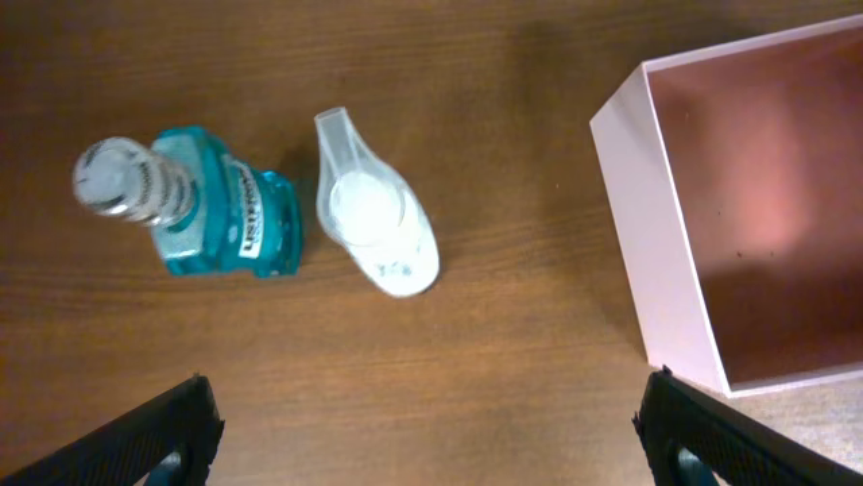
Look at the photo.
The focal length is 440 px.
Is the tool tip left of the mouthwash bottle at (217,208)? (yes/no)

no

Guess how far the mouthwash bottle at (217,208) is from the lens. Tell me briefly.

The range from the camera to the mouthwash bottle at (217,208) is 21.9 cm.

